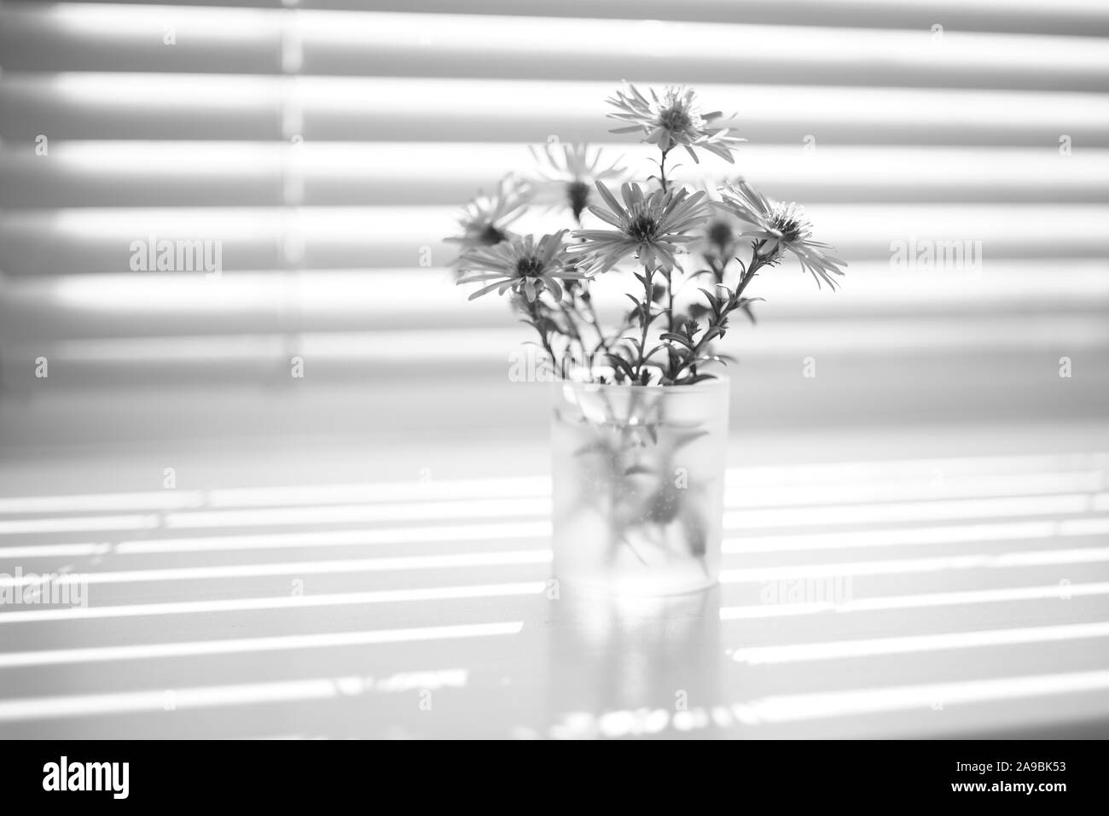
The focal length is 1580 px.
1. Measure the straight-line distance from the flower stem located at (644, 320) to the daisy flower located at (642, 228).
That's roughly 4.0 centimetres.
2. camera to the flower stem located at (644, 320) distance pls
61.6 centimetres from the camera.
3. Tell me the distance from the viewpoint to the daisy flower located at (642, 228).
I'd say 59.4 centimetres.
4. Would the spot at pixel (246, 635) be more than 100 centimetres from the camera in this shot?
no
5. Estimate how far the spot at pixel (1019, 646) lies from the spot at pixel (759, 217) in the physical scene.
Approximately 18.9 centimetres.
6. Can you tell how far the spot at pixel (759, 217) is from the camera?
It's roughly 60.4 centimetres from the lens.
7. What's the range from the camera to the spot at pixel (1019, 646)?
About 59.2 centimetres from the camera.
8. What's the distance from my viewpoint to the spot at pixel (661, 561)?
The depth is 62.3 centimetres.
